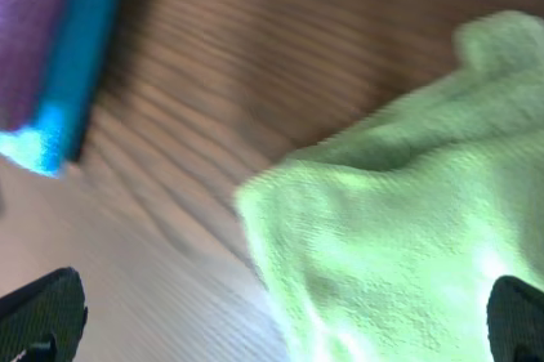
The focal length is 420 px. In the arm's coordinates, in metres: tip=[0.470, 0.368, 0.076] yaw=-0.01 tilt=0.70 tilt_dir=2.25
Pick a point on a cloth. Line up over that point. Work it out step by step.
Cloth: pixel (499, 178)
Spot straight below the gripper: (358, 266)
Offset right in the picture ~ 0.045 m
Offset up in the picture ~ 0.029 m
Picture right, in the arm's axes = (cos(yaw), sin(yaw)) = (cos(-0.01), sin(-0.01)) = (1.000, -0.010)
Picture up, in the arm's axes = (-sin(yaw), cos(yaw)) = (0.010, 1.000)
Move = offset right * picture right + offset up * picture up = 0.045 * (1.000, -0.010) + 0.029 * (0.010, 1.000) = (0.045, 0.029) m
New position = tip + move = (0.470, 0.368) + (0.045, 0.029) = (0.515, 0.397) m
Length of the move = sqrt(0.045**2 + 0.029**2) = 0.054 m
Lined up before the move (within 0.02 m)? 0.054 >= 0.02, so no
